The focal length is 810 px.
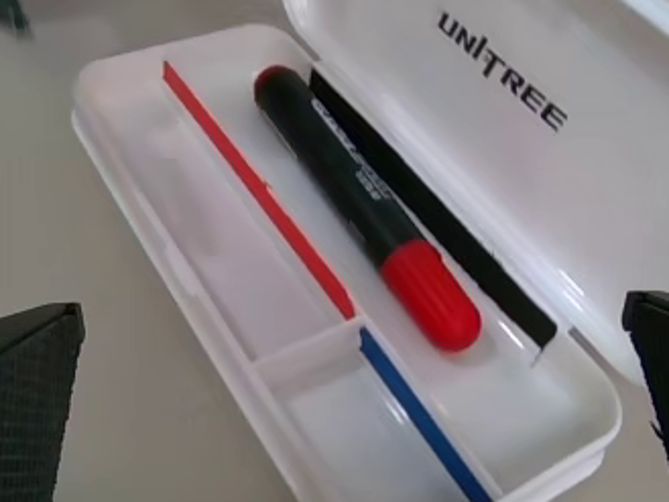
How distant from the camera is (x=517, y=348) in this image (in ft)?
0.770

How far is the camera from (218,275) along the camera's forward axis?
0.244 m

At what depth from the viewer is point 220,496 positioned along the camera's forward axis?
200 mm

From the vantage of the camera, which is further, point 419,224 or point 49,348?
point 419,224

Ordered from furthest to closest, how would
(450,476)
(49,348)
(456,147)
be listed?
1. (456,147)
2. (450,476)
3. (49,348)

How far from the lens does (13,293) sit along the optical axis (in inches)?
9.05

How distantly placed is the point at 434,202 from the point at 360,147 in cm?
3.7

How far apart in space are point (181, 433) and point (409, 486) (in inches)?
2.40

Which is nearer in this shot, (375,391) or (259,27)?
(375,391)

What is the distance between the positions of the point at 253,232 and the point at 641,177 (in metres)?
0.116

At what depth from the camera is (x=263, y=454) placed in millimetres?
209

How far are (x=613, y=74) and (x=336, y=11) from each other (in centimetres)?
11.9

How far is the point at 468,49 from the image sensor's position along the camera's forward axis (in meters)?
0.232

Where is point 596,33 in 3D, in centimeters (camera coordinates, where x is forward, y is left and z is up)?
(19.0, -6.1, 5.1)

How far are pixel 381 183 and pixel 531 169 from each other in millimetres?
50

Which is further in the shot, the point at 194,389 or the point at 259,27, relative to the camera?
the point at 259,27

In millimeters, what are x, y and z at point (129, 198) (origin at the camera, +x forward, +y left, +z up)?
(241, 62, 16)

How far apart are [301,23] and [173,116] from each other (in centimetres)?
6.0

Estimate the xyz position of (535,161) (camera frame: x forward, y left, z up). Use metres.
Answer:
(0.224, -0.055, 0.025)

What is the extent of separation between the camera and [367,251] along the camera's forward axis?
25.4 centimetres

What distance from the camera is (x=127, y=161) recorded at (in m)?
0.264

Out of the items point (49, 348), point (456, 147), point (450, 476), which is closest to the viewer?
point (49, 348)

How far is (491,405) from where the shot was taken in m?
0.222
